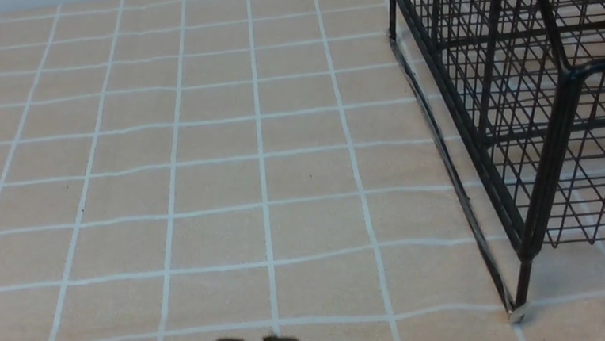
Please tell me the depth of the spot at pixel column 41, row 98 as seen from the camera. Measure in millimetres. 445 millimetres.
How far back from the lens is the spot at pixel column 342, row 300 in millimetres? 305 millimetres.
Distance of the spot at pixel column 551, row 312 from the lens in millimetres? 297 millimetres.
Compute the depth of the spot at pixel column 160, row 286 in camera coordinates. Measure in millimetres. 315 millimetres.
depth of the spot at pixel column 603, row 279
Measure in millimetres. 310 millimetres.
